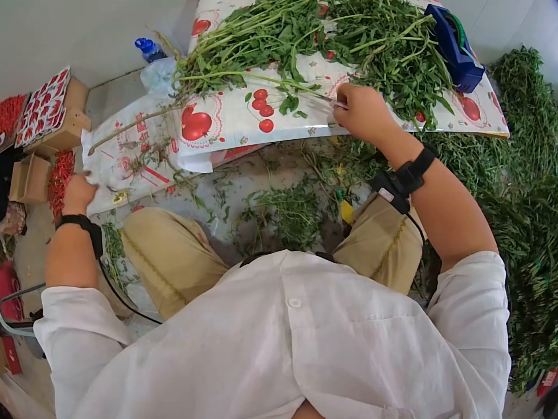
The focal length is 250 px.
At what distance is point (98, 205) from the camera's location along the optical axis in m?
0.896

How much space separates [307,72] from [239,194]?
0.574 meters

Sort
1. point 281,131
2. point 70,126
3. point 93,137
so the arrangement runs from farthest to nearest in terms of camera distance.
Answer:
1. point 93,137
2. point 70,126
3. point 281,131

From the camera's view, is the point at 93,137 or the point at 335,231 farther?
the point at 93,137

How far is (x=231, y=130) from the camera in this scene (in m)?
0.404

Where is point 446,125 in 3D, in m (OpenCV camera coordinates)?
(0.344, -0.162, 0.386)

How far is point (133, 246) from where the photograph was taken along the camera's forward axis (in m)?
0.407

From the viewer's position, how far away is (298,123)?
0.399m

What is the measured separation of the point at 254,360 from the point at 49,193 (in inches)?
61.39

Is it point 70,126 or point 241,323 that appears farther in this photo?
point 70,126

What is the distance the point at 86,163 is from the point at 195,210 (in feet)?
2.279

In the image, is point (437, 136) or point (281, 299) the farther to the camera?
point (437, 136)

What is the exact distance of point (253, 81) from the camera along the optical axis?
0.417 meters

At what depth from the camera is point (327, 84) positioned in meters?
0.408

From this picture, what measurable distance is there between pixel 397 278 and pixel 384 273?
30mm

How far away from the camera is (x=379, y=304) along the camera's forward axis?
0.731 feet

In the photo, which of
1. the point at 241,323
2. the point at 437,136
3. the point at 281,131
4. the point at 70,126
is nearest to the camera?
the point at 241,323

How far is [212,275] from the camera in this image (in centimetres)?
45.8

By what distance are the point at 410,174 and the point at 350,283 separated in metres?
0.160

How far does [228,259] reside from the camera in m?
0.813

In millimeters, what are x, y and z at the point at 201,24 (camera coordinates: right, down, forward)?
(-174, -462, 458)

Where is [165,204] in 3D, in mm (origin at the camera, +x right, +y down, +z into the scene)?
(-463, -18, 927)

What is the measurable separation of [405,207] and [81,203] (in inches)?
21.54
